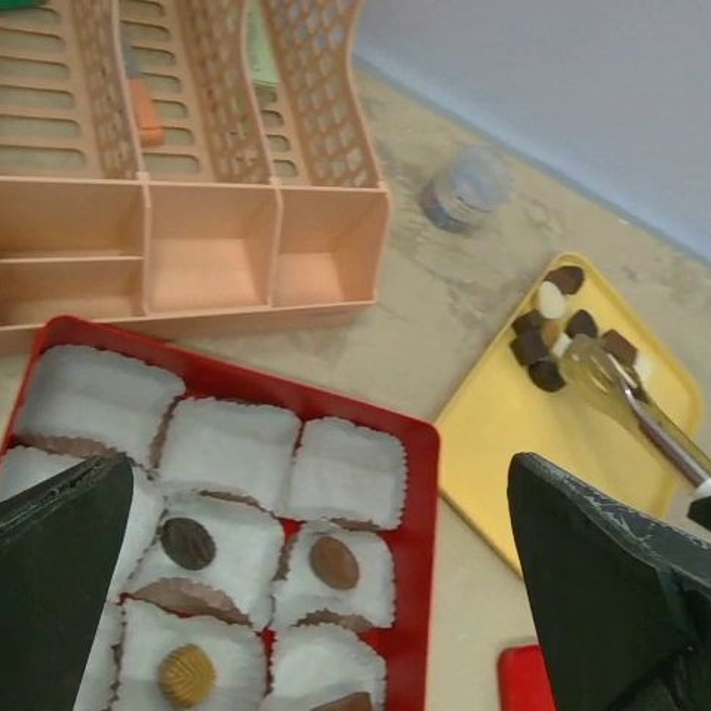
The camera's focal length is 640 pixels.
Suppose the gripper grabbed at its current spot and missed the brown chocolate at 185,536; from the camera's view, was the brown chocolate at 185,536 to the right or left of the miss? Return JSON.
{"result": "left"}

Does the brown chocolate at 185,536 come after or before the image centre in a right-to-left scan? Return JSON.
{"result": "after"}

